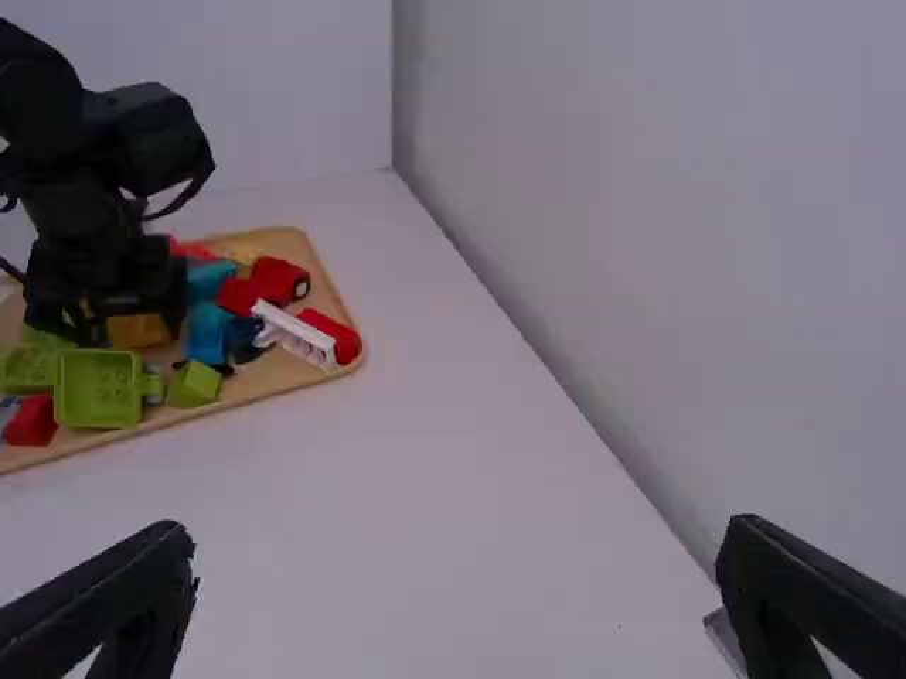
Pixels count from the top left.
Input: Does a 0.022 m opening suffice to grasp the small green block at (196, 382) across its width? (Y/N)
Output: N.
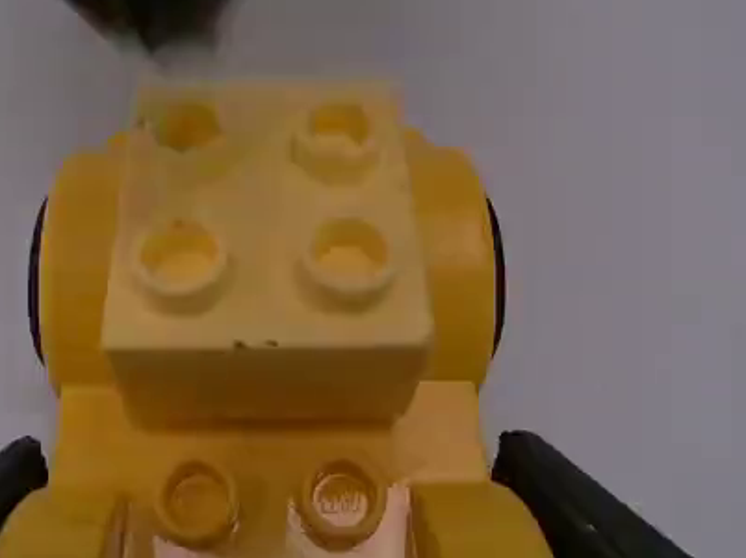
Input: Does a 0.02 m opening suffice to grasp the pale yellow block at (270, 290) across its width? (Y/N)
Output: N.
